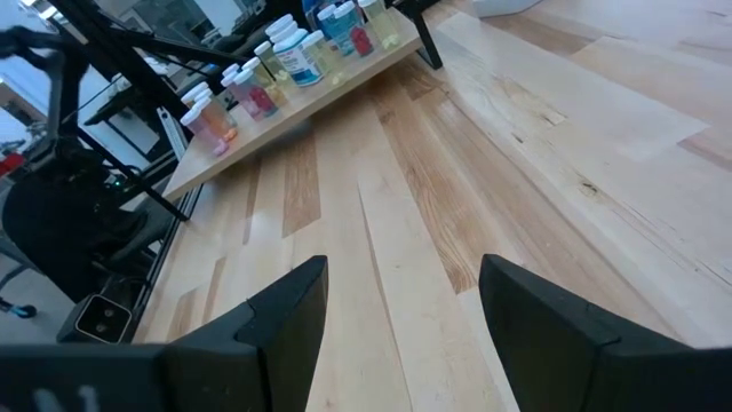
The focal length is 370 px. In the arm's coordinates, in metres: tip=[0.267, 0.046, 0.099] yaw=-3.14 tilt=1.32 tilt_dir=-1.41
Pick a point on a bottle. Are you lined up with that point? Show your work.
Bottle: pixel (380, 21)
Going straight down, the gripper lands: below the image
Gap right in the image: about -0.003 m
Gap up in the image: about 0.397 m
Image right, in the arm's axes = (cos(yaw), sin(yaw)) = (cos(-3.14), sin(-3.14)) = (-1.000, -0.002)
Image up, in the arm's axes = (-sin(yaw), cos(yaw)) = (0.002, -1.000)
Move = gap right * image right + gap up * image up = -0.003 * (-1.000, -0.002) + 0.397 * (0.002, -1.000) = (0.004, -0.397) m
New position = tip + move = (0.267, 0.046) + (0.004, -0.397) = (0.271, -0.351) m
Distance to move = sqrt(0.004^2 + (-0.397)^2) = 0.397 m
Lined up (within 0.02 m)? 0.397 >= 0.02, so no
